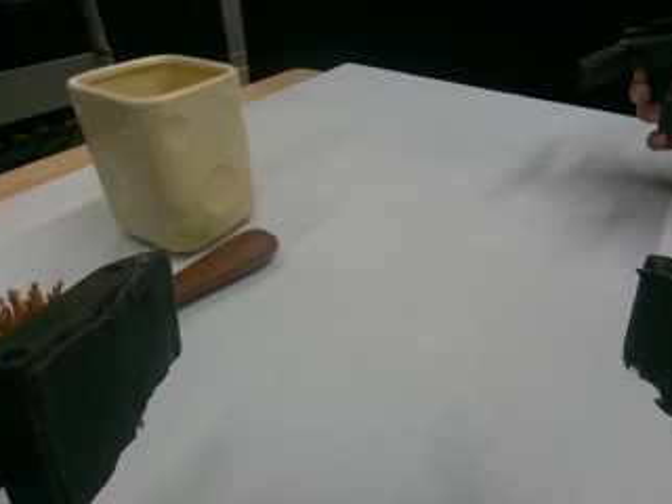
Operator: Has the spot at pixel (622,202) got more than 220 millimeters of space between it and the camera?
A: Yes B: No
Robot: A
Operator: From this vantage point, how far off is the spot at pixel (553,286)?
A: 286 millimeters B: 617 millimeters
Robot: A
Operator: What distance separates the spot at pixel (160,30) from the camera?
A: 1939 millimeters B: 1301 millimeters
Robot: A
